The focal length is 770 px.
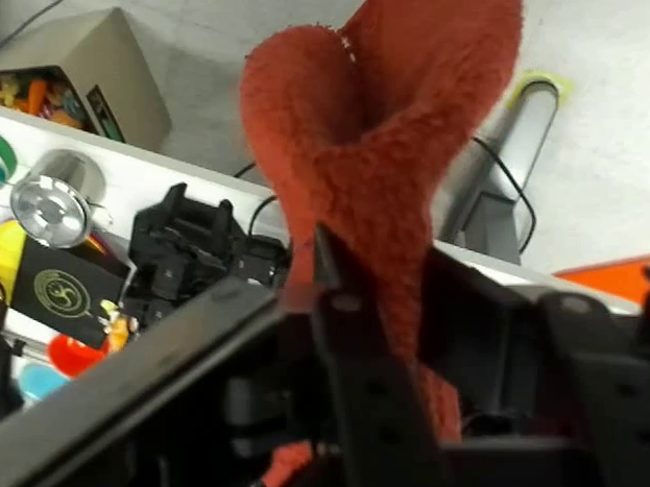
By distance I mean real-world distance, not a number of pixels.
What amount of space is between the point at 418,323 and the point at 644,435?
2.55 inches

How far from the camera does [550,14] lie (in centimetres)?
132.8

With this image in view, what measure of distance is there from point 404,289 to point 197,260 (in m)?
0.649

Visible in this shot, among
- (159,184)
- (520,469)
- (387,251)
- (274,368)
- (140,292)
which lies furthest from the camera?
(159,184)

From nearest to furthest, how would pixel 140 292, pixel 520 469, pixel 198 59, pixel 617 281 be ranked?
pixel 520 469, pixel 140 292, pixel 198 59, pixel 617 281

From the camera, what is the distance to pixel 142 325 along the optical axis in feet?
2.610

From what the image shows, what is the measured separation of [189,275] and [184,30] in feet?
2.579

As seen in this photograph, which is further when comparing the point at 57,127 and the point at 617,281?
the point at 617,281

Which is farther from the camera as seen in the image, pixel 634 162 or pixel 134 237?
pixel 634 162

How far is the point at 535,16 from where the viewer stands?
133.0cm

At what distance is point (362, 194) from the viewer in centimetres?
15.3

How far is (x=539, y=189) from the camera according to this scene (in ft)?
5.036

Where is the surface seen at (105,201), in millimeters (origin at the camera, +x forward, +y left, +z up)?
(899, 264, 50)

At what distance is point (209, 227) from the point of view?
2.593 ft

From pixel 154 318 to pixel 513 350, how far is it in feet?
2.227

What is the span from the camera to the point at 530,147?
4.639 feet

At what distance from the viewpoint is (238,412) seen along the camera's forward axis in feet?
0.377

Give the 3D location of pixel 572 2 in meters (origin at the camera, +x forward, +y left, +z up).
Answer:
(1.311, -0.411, 0.406)

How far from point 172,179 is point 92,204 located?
97 millimetres

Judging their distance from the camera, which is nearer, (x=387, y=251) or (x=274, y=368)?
(x=274, y=368)

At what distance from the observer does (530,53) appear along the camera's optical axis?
4.500ft

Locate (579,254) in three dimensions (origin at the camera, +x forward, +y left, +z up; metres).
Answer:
(1.614, -0.508, -0.020)
